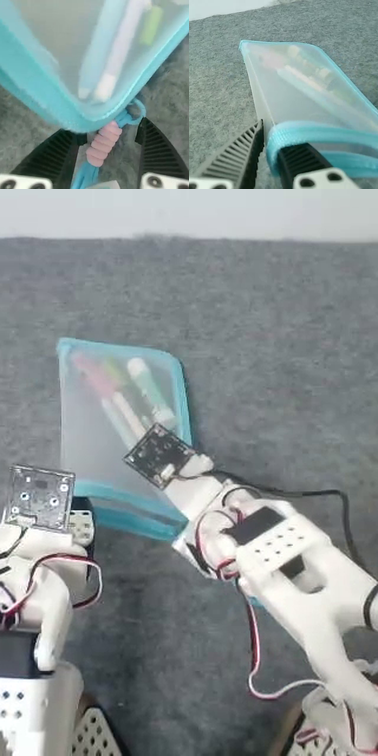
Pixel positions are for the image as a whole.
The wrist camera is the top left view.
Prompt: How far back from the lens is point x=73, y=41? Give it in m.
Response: About 0.132 m

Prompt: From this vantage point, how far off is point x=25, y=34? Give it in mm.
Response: About 127 mm

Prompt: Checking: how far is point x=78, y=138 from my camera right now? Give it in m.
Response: About 0.119 m

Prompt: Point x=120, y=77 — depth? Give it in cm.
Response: About 13.2 cm

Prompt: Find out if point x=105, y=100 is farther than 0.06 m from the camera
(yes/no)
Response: Yes

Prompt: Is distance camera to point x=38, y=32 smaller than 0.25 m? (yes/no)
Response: Yes

